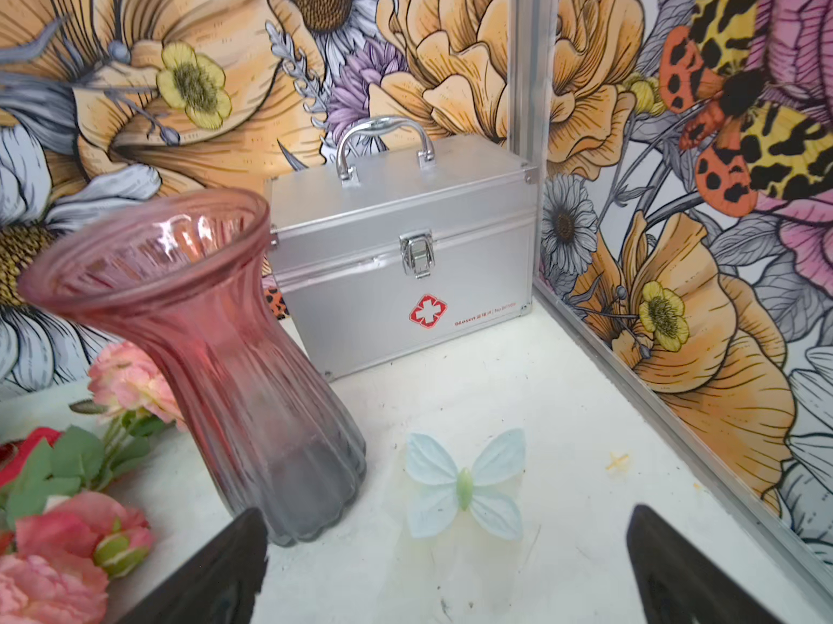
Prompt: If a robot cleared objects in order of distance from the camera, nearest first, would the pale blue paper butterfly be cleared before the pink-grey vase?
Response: no

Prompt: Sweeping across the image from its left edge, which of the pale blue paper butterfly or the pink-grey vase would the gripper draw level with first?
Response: the pink-grey vase

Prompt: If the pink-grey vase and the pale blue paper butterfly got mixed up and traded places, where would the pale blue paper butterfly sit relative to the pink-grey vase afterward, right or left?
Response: left

